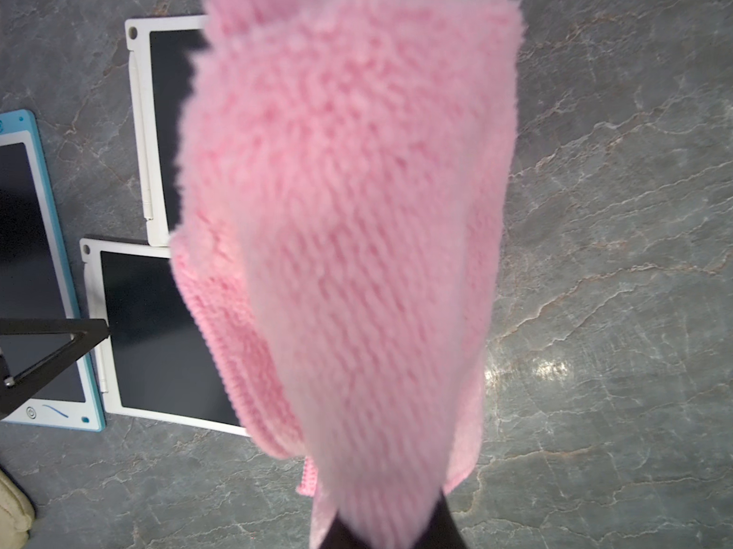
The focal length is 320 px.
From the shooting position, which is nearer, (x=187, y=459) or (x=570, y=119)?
(x=570, y=119)

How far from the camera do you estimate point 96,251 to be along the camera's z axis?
29.2 cm

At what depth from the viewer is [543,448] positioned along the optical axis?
0.220 meters

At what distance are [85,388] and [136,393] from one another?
2.18 inches

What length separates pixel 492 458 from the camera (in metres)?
0.231

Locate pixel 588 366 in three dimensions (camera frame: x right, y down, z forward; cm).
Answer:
(14.8, 5.7, 20.2)

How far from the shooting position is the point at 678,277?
0.180 m

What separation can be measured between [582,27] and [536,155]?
0.223ft

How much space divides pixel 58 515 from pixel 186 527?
17.1 cm

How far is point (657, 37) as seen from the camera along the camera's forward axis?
0.534 feet

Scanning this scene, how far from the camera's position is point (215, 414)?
0.289m

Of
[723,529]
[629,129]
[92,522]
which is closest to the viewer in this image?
[629,129]

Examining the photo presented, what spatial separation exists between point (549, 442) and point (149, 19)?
1.332 feet

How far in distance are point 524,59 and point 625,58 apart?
5.4 cm

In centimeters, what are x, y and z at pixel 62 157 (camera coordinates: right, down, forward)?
(-25.8, -9.3, 28.4)

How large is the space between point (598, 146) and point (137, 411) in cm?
42.2

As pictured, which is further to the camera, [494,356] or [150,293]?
[150,293]

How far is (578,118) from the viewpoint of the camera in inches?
7.07

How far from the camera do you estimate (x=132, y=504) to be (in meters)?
0.340

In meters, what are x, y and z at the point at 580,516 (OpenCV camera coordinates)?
(0.154, 0.162, 0.221)

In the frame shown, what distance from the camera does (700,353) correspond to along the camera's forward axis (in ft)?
0.604

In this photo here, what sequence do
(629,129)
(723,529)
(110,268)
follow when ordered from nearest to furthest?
(629,129) → (723,529) → (110,268)

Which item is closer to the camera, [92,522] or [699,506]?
[699,506]
